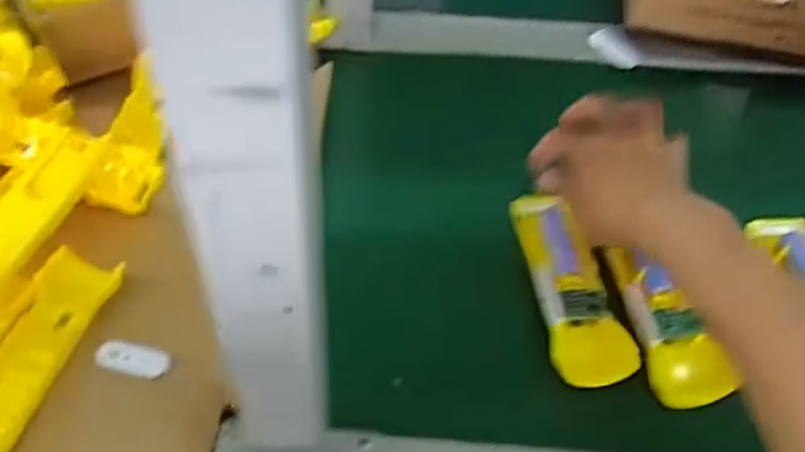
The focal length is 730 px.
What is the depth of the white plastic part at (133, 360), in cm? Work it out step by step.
Edges: (96, 350), (171, 367)
Real size ≈ 5.1 cm
Size in pixels = √((171 − 96)² + (367 − 350)²) = 77 px
Distance = focal length × real size ÷ size in pixels = 730 × 5.1 ÷ 77 = 48.4 cm
